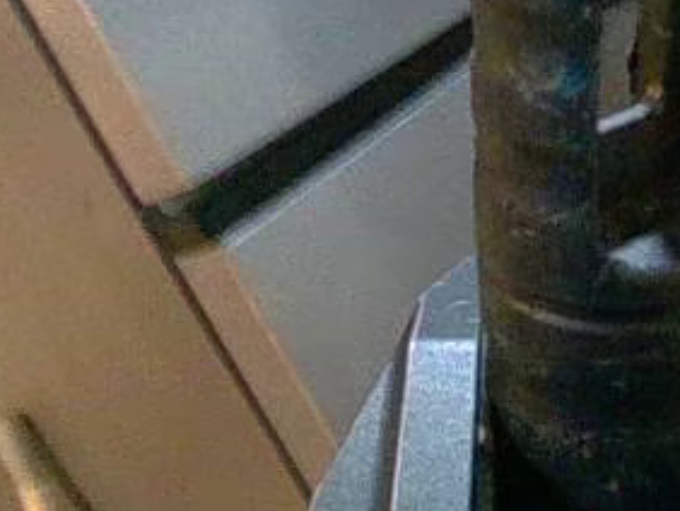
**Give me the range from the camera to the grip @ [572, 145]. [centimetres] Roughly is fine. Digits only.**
6

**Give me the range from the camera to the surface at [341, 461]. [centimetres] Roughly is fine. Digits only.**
7

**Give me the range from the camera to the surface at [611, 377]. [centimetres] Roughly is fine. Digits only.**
7

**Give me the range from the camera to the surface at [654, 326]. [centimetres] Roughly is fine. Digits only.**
6

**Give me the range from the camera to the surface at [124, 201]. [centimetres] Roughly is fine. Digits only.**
73

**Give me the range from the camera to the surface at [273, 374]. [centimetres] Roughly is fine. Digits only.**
73

